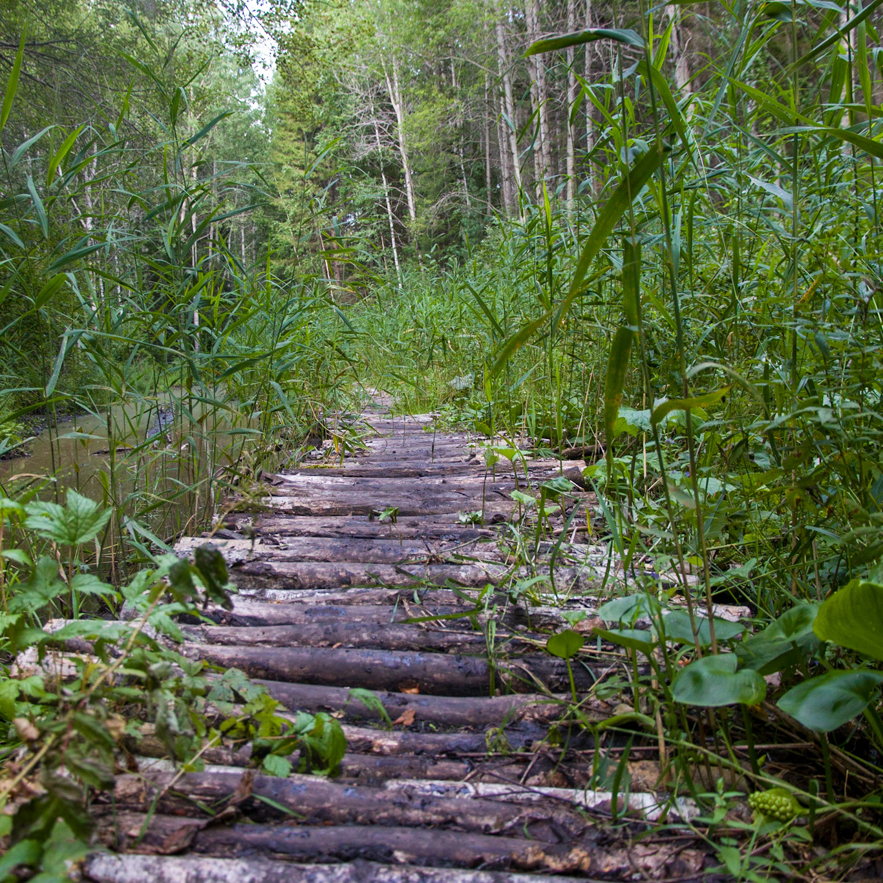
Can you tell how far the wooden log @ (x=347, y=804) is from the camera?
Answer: Its depth is about 1289 mm.
